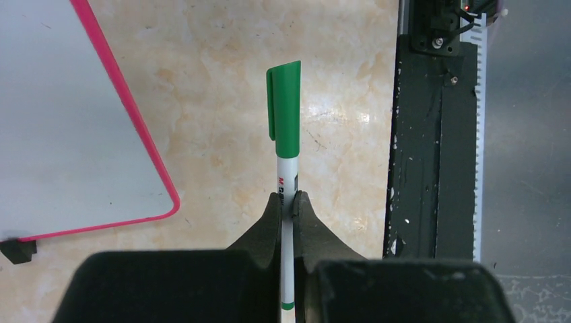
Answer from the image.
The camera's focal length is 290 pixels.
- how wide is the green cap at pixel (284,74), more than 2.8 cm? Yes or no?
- No.
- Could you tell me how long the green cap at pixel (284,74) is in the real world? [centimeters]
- 4.0 cm.
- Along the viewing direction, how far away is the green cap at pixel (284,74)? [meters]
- 0.117 m.
